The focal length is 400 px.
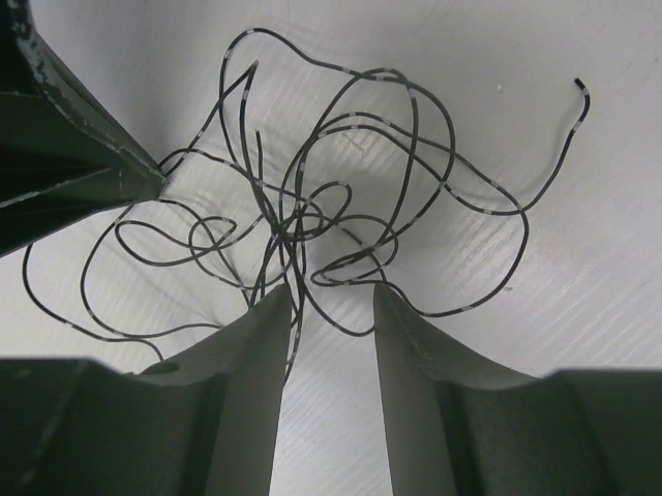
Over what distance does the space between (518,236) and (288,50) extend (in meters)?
0.112

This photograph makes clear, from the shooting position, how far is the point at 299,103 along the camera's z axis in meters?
0.155

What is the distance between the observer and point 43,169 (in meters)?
0.118

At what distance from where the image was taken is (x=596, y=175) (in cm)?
14.2

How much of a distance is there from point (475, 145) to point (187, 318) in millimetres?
147

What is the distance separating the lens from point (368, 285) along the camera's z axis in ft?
0.555

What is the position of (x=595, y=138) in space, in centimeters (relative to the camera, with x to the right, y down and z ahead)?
(9.2, -4.0, 13.9)

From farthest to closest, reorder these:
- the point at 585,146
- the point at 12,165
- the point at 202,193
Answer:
the point at 202,193 > the point at 585,146 > the point at 12,165

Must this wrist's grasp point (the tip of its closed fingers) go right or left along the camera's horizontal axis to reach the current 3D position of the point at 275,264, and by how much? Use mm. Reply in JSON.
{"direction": "left", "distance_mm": 23}

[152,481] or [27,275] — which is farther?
[27,275]

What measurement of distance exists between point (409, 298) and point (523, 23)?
0.107 m

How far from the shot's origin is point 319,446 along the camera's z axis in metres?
0.196

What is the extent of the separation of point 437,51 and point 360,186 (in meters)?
0.055

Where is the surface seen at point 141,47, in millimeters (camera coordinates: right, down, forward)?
(-77, -83, 161)

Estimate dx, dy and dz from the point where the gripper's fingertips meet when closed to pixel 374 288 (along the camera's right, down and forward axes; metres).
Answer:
(0.018, -0.003, 0.013)

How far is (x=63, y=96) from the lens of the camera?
97 millimetres

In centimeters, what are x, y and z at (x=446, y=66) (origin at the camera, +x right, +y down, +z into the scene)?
(4.0, -6.6, 14.2)

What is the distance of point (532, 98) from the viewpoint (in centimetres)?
14.0

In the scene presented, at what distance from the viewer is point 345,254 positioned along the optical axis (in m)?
0.168

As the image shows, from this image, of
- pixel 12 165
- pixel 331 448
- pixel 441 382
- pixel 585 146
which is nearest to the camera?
pixel 441 382

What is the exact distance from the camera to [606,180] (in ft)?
0.466

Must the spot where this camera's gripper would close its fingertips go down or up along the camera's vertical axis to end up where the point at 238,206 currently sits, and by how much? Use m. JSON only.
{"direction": "up", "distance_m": 0.038}

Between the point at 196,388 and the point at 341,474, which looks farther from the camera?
the point at 341,474

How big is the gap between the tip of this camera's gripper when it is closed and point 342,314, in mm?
28

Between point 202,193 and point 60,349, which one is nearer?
point 202,193

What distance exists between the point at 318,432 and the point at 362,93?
0.154 m
